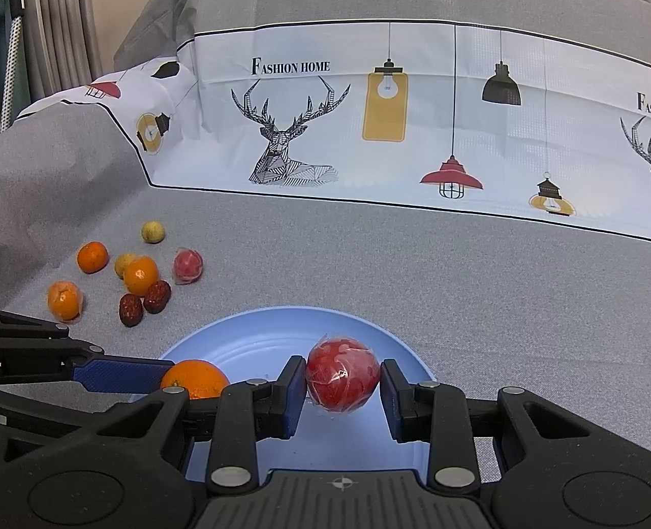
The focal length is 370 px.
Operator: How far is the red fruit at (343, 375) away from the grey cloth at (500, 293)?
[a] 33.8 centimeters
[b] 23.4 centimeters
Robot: b
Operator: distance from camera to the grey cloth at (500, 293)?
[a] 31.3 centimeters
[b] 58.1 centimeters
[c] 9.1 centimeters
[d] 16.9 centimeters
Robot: a
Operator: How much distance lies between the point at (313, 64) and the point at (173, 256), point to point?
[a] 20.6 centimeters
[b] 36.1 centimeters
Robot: b
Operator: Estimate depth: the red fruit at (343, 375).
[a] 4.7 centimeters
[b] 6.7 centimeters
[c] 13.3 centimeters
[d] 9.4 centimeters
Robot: c
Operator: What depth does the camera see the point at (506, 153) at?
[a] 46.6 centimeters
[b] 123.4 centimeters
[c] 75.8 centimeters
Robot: a
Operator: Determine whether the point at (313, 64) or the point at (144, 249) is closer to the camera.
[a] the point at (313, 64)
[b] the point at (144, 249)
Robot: b
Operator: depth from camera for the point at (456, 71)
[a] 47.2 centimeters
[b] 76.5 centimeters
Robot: a
